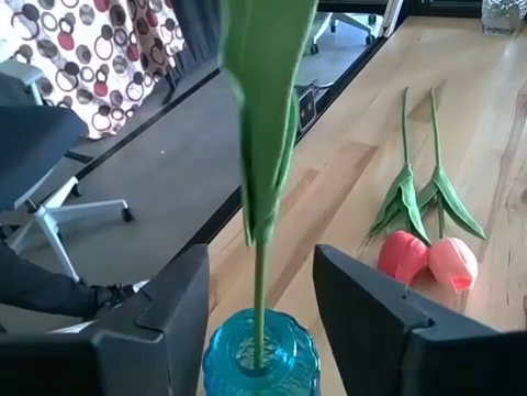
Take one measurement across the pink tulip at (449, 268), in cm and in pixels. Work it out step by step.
Physical size ≈ 3.4 cm
Edges: (438, 280), (469, 249)
Size in pixels = √((469 - 438)² + (280 - 249)²) = 44 px
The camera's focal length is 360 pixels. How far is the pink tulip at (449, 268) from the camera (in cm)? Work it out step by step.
Distance = focal length · physical size / size in pixels = 360 · 3.4 / 44 = 27.8 cm
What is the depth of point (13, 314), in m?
1.342
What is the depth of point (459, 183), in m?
0.370
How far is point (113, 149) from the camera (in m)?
2.083
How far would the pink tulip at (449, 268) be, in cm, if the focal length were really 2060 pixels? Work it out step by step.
Distance = focal length · physical size / size in pixels = 2060 · 3.4 / 44 = 159.2 cm
